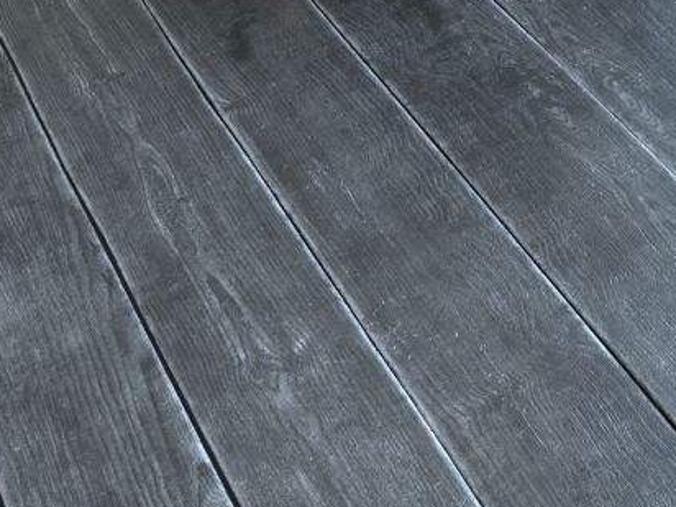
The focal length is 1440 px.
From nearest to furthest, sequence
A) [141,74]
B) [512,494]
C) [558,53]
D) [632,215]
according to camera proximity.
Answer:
1. [512,494]
2. [632,215]
3. [558,53]
4. [141,74]

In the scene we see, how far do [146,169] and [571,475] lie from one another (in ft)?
1.98

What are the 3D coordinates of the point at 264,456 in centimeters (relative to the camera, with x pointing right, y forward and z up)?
(-6, 134, -17)

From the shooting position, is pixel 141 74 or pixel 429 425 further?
pixel 141 74

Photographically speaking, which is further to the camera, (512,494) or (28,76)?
(28,76)

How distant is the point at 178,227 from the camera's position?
1547 mm

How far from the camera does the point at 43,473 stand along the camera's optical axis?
4.54ft

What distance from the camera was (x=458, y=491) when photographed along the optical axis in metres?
1.28

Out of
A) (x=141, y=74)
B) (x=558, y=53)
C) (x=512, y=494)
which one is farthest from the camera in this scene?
(x=141, y=74)

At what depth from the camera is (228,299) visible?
1468 millimetres

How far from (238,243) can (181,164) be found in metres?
0.14

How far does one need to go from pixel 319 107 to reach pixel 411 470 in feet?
1.56

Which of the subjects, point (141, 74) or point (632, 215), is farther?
point (141, 74)

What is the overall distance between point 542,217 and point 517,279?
78mm

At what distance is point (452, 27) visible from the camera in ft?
5.46

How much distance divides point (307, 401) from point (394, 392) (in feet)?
0.26

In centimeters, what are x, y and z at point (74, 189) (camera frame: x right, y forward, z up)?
(-29, 165, 7)

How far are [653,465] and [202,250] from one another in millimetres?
514

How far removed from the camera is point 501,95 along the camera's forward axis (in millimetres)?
1568

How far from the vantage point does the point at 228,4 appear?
1.78 metres

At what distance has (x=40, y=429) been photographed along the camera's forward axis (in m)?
1.42

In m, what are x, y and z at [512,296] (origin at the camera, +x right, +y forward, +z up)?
(0.16, 1.39, -0.04)

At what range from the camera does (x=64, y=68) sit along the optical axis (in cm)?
176
